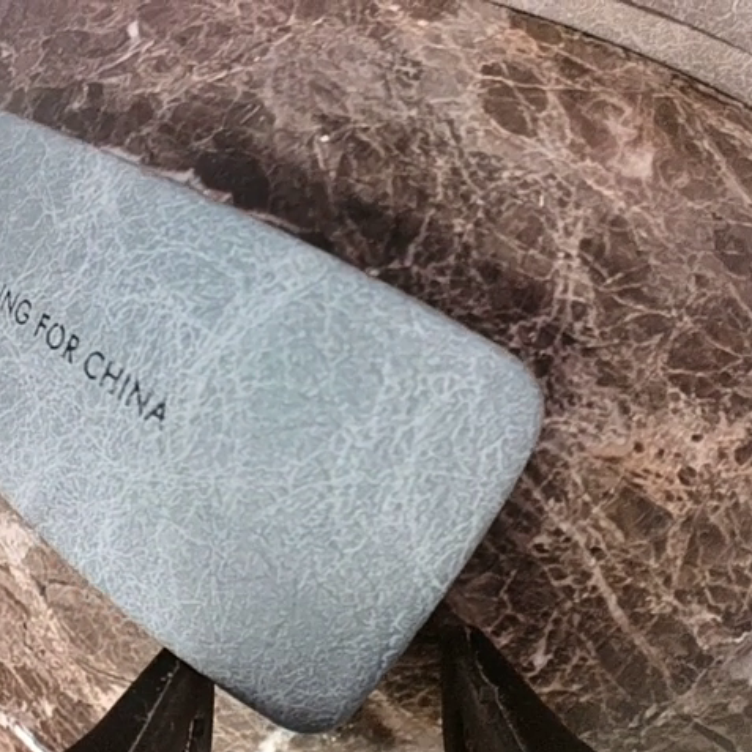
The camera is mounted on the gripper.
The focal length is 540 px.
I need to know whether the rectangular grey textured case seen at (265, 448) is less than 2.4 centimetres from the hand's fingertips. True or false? False
